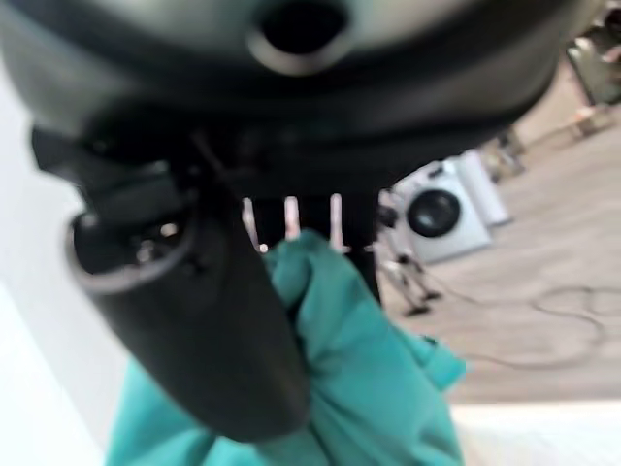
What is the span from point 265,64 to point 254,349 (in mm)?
57

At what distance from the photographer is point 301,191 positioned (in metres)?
0.077

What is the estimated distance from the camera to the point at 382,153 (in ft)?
0.216

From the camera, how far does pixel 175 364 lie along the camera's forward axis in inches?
2.52

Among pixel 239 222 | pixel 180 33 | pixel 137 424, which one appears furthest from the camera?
pixel 137 424

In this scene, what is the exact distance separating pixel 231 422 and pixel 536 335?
50.77 inches

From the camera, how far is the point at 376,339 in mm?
95

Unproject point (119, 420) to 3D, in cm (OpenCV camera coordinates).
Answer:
(-5.7, 5.3, 9.2)

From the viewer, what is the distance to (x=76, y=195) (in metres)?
0.295

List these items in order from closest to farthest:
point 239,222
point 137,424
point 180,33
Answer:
1. point 180,33
2. point 239,222
3. point 137,424

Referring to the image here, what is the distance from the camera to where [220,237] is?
0.199 feet

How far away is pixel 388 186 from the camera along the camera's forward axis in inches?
3.08

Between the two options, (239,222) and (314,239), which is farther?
(314,239)

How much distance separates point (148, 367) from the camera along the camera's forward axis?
0.065m

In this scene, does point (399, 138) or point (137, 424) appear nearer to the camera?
point (399, 138)

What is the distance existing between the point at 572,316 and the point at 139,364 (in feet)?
4.500

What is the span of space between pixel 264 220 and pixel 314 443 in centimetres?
7.5

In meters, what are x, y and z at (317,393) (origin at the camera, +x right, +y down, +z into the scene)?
(0.002, 0.046, 0.093)

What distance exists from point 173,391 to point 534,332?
131.4 centimetres

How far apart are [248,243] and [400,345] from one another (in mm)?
62

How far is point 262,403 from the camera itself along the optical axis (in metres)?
0.075

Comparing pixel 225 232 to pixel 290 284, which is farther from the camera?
pixel 290 284

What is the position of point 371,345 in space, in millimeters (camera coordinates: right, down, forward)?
(19, 32, 95)
